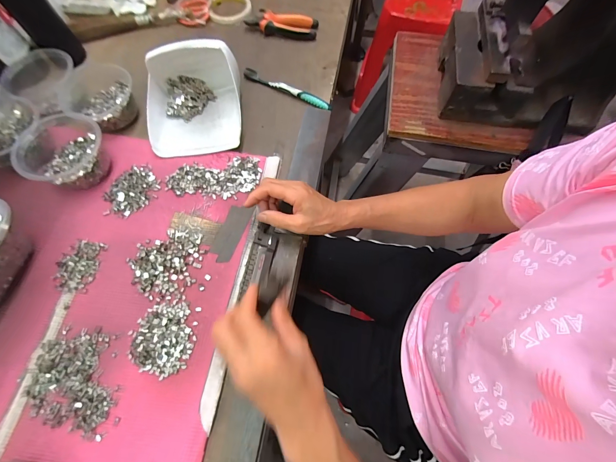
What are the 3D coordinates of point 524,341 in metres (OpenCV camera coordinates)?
(0.169, 0.086, 0.221)

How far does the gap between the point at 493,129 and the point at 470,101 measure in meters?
0.079

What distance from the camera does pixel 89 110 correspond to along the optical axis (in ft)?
1.580

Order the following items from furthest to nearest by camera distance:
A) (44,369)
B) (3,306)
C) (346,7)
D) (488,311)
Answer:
1. (346,7)
2. (3,306)
3. (44,369)
4. (488,311)

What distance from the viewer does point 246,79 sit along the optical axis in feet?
1.777

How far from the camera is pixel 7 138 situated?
0.400 m

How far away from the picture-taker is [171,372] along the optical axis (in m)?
0.342

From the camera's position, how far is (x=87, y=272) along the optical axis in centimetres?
38.9

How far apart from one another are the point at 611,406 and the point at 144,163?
0.568 m

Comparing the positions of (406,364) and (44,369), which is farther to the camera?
(406,364)

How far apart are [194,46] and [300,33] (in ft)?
0.803

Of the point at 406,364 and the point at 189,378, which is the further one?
the point at 406,364

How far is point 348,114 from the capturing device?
1423 millimetres

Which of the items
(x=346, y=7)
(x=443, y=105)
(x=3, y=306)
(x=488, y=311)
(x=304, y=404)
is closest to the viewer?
(x=304, y=404)

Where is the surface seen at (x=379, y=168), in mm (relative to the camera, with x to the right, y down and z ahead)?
(165, -143, 651)

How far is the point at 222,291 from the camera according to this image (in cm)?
38.4

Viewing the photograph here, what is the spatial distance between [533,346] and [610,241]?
0.092 metres

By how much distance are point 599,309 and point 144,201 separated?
512mm

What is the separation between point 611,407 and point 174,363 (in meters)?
0.389

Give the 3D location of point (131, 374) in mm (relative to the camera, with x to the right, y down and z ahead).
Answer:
(-214, 174, 342)

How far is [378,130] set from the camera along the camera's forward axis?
92.3 centimetres

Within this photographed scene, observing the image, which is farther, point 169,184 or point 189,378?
point 169,184

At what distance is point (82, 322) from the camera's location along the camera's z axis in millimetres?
365
